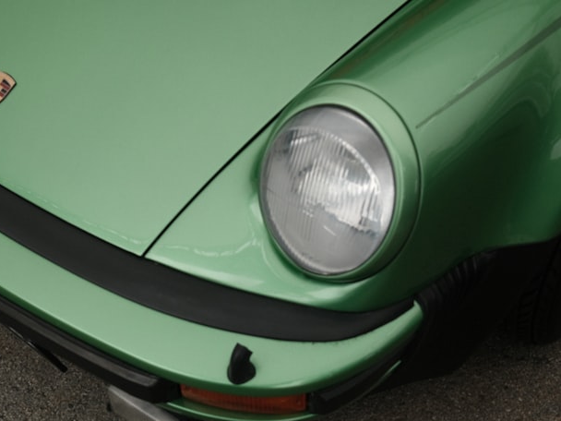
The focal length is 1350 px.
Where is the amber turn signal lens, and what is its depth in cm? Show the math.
Position in the image: (247, 402)
Edge pixels: (183, 395), (306, 407)
Size in pixels = √((306 - 183)² + (407 - 395)²) = 124 px
Real size ≈ 14.7 cm
Depth = focal length · real size / size in pixels = 1350 · 14.7 / 124 = 160.0 cm
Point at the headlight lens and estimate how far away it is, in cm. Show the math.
Position in the image: (328, 189)
Edge pixels: (321, 106), (334, 274)
Size in pixels = √((334 - 321)² + (274 - 106)²) = 169 px
Real size ≈ 19.2 cm
Depth = focal length · real size / size in pixels = 1350 · 19.2 / 169 = 153.4 cm
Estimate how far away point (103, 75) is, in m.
1.675
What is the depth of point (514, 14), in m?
1.602
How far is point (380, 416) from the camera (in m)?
2.005
